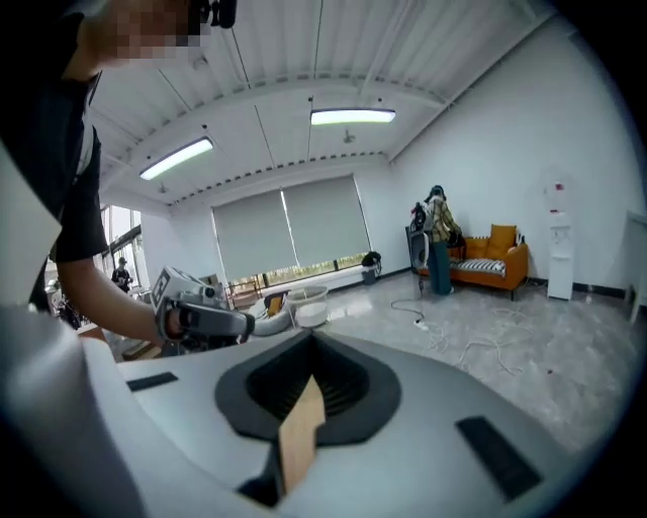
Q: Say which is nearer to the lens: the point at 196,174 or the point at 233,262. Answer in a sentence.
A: Checking the point at 196,174 against the point at 233,262, the one with less depth is the point at 196,174.
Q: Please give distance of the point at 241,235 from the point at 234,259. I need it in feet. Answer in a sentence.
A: The distance from the point at 241,235 to the point at 234,259 is 1.9 ft.
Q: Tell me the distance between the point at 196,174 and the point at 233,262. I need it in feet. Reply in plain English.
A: Straight-line distance, the point at 196,174 to the point at 233,262: 6.6 ft.
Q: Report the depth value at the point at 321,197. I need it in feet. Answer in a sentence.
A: By my estimate, the point at 321,197 is 11.1 ft from the camera.
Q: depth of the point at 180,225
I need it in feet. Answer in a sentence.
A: The depth of the point at 180,225 is 9.6 ft.
